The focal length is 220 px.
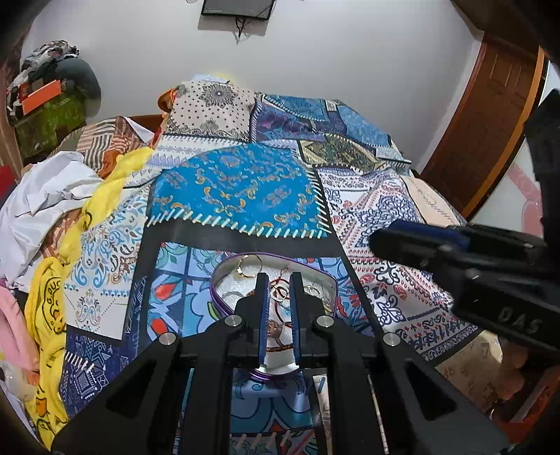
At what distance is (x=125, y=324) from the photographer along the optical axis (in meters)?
0.140

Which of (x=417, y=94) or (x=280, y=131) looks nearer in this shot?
(x=280, y=131)

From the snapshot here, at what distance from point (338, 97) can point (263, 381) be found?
168.2 centimetres

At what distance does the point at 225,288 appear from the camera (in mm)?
160

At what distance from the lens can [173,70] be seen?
3.191 ft

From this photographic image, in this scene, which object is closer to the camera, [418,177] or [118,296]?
[118,296]

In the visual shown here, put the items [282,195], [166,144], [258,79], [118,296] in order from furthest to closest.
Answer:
[258,79] → [166,144] → [282,195] → [118,296]

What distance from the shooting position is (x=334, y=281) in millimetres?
173

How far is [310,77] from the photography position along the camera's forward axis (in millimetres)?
1212

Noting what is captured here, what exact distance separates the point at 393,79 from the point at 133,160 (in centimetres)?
180.2

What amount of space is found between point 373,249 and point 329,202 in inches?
6.95

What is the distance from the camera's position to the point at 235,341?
71mm

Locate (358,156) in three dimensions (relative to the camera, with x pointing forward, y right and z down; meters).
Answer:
(0.496, 0.196, -0.174)

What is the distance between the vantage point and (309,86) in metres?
1.263

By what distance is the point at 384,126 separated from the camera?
5.209ft

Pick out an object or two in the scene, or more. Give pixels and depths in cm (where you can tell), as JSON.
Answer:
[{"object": "wooden door", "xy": [490, 122]}, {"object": "wall screen", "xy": [238, 8]}, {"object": "red-gold beaded necklace", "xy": [280, 346]}, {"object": "purple-rimmed white jewelry tray", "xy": [224, 273], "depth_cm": 16.2}]

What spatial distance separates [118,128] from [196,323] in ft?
2.951

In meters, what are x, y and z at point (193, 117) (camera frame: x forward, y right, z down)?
(0.463, -0.220, -0.275)
